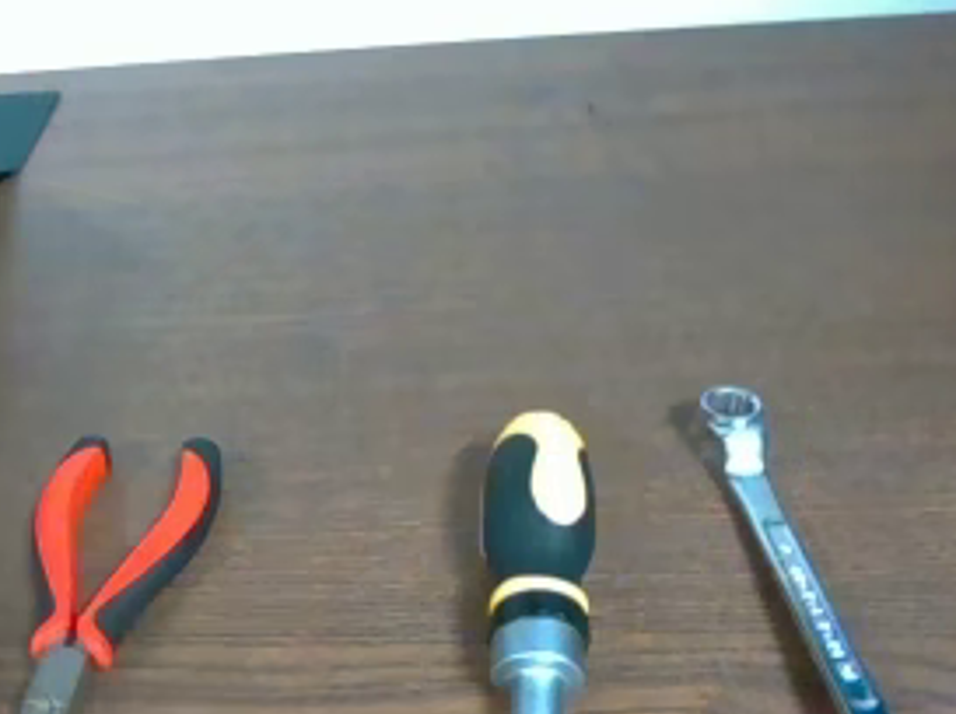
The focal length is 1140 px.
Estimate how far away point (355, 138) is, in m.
0.513
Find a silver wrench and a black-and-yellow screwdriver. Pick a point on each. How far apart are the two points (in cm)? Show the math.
Silver wrench: pixel (733, 411), depth ≈ 34.8 cm
Black-and-yellow screwdriver: pixel (541, 498), depth ≈ 29.1 cm
Gap across the image ≈ 7.3 cm
Depth gap = 34.8 - 29.1 = 5.7 cm
Distance = sqrt(gap across the image^2 + depth gap^2) = sqrt(7.3^2 + 5.7^2) = 9.3 cm
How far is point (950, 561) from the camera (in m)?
0.306
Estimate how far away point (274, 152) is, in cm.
50.6
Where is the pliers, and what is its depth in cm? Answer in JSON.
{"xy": [78, 631], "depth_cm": 29.0}
